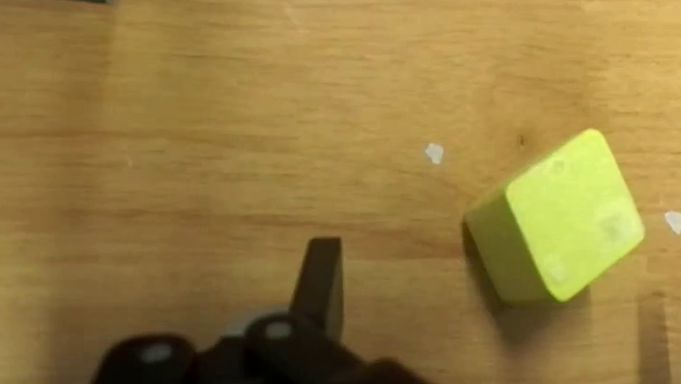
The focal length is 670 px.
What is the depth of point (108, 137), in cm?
16.0
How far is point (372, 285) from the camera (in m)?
0.164
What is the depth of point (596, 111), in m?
0.183
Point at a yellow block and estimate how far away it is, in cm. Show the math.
Pixel: (573, 213)
Edge pixels: (486, 274), (625, 182)
Span in pixels = √((625 − 486)² + (274 − 182)²) = 167 px
True span ≈ 4.0 cm
Depth = focal length × true span ÷ span in pixels = 670 × 4.0 ÷ 167 = 16.0 cm
